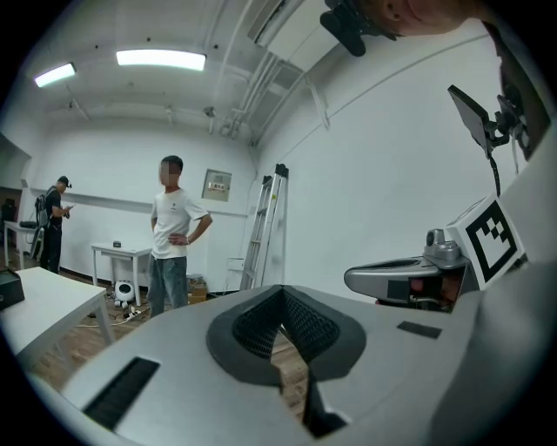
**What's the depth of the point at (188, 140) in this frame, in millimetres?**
1926 millimetres

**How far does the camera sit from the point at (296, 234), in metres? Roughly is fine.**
1.28 metres

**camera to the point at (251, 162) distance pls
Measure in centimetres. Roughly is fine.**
255 centimetres

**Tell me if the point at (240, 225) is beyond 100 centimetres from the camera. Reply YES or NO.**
YES

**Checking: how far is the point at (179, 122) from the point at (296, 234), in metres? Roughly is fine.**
2.97 metres

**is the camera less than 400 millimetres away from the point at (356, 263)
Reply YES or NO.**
NO

